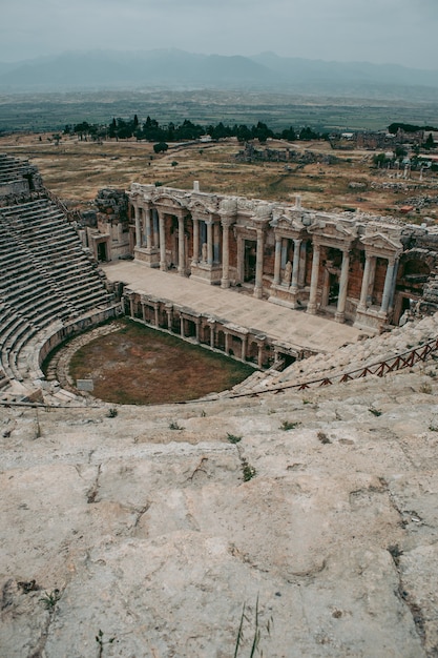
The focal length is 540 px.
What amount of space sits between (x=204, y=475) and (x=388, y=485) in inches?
99.1

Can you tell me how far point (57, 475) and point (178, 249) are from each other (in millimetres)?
26316

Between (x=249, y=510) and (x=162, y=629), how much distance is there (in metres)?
1.95

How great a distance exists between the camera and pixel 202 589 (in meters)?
5.54

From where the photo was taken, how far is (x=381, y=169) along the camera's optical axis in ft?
245

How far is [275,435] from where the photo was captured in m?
9.05

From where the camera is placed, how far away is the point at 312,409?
36.3 feet

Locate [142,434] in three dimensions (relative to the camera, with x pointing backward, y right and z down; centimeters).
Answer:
(-937, -134, 184)

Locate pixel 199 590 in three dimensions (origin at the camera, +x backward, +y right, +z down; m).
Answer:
(-5.53, -0.21, 2.69)

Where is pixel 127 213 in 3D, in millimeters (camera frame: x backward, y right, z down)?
(-34688, -5906, -7433)

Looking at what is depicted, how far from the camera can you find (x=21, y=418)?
38.7ft

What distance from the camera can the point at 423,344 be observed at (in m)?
15.1

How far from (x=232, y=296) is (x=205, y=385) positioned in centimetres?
816

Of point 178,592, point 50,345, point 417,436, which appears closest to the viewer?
point 178,592

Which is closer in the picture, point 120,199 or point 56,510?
point 56,510

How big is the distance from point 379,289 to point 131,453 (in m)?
19.1

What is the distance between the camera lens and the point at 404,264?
23.8 meters

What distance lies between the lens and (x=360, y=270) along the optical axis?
83.4 feet

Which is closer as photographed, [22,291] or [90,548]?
[90,548]

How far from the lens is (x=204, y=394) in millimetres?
21000

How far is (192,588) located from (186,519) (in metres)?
1.17

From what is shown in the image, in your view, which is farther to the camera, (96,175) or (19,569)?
(96,175)

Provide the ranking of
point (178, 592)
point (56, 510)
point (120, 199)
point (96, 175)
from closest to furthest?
point (178, 592) → point (56, 510) → point (120, 199) → point (96, 175)
